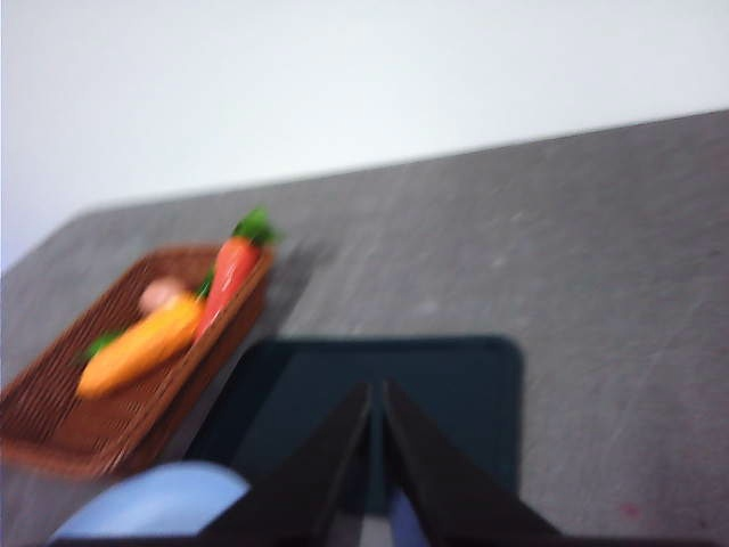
Test item: indicate whether the black tray at x=455, y=388 is located left or right of the gripper. -> Right.
Compute the distance along the gripper's forward axis from the finger tips to the black tray at x=455, y=388. -> About 0.241 metres.
